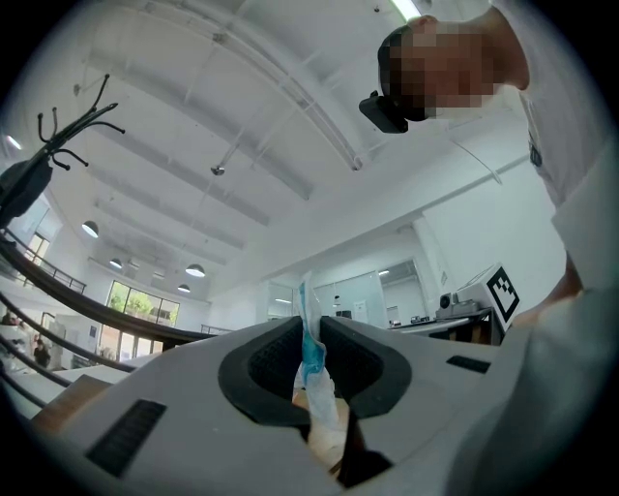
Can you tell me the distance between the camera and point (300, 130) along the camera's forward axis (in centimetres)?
247.9

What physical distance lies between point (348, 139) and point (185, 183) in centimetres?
435.4

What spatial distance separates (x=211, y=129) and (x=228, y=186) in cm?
168.2

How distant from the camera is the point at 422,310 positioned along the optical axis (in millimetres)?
6185

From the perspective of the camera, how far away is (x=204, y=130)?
86.78 inches

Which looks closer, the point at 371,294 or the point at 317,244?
the point at 317,244

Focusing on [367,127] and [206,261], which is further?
[206,261]

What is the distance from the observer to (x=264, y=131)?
245.5cm

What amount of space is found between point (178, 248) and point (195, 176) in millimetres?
3755

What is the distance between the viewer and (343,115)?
6.870 feet

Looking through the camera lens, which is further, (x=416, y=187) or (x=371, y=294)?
(x=371, y=294)

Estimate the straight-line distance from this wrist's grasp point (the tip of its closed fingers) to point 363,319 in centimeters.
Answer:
471.7

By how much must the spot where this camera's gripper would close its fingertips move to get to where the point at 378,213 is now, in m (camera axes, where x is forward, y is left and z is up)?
(2.029, -1.058, 0.585)

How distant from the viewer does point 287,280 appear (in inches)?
223.11

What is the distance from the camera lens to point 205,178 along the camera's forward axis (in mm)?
3264

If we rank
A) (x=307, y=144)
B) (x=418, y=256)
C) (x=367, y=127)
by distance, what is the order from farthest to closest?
(x=418, y=256) > (x=307, y=144) > (x=367, y=127)

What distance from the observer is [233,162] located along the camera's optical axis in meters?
2.981

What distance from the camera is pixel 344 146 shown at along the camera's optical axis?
2.467 m

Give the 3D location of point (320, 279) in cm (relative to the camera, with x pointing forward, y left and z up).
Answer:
(575.7, -40.9, -127.4)

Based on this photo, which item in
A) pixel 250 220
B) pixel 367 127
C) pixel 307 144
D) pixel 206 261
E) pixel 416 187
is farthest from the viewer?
pixel 206 261

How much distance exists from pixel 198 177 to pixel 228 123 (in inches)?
71.15

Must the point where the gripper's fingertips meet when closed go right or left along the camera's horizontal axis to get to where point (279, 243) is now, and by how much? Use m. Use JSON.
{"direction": "left", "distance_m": 0.859}

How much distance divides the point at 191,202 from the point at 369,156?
16.839 feet

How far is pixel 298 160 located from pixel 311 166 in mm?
344

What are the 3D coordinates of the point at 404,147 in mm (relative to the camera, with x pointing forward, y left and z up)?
(2246, -1842, 1952)

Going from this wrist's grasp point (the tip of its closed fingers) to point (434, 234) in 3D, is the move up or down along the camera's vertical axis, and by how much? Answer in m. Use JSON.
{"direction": "up", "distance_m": 0.223}

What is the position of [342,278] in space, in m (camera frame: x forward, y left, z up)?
(5.110, -1.162, -1.107)
